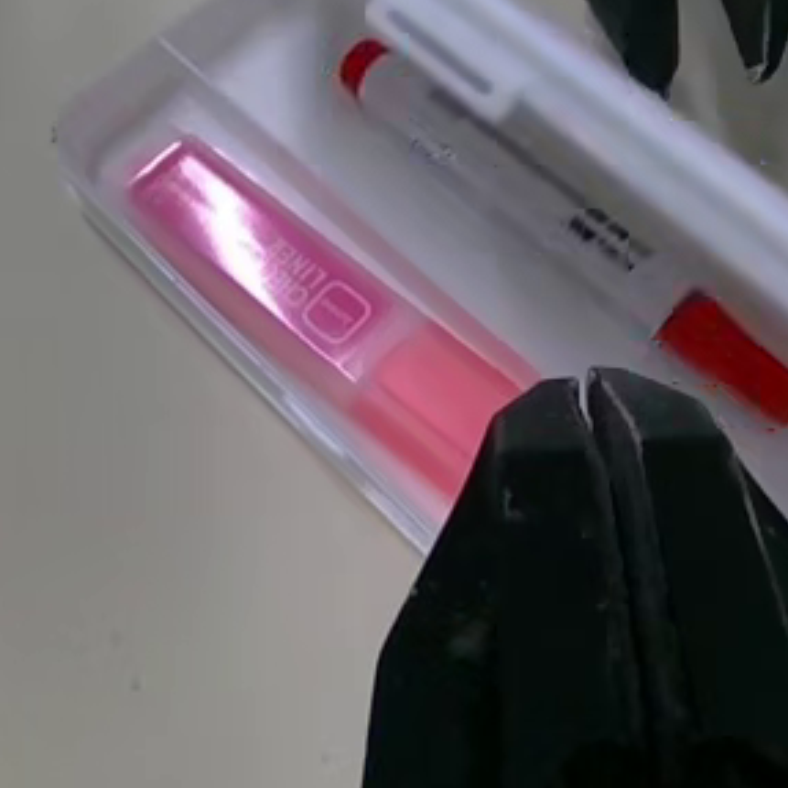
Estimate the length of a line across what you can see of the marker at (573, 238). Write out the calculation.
True size ≈ 1.4 cm
Opposite edges: (558, 258), (599, 207)
Apparent size = √((599 - 558)² + (258 - 207)²) = 65 px
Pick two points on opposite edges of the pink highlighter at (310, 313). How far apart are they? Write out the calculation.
True size ≈ 2.6 cm
Opposite edges: (274, 361), (351, 261)
Apparent size = √((351 - 274)² + (361 - 261)²) = 126 px
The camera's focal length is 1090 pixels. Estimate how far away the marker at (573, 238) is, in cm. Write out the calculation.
Distance = focal length · true size / apparent size = 1090 · 1.4 / 65 = 23.5 cm
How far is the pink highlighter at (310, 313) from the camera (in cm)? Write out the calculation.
Distance = focal length · true size / apparent size = 1090 · 2.6 / 126 = 22.5 cm
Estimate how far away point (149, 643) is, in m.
0.199
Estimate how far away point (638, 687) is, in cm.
6.1
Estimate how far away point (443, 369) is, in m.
0.215
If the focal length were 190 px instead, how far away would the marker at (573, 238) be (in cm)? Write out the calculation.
Distance = focal length · true size / apparent size = 190 · 1.4 / 65 = 4.1 cm
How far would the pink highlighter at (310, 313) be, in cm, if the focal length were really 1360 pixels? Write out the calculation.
Distance = focal length · true size / apparent size = 1360 · 2.6 / 126 = 28.1 cm
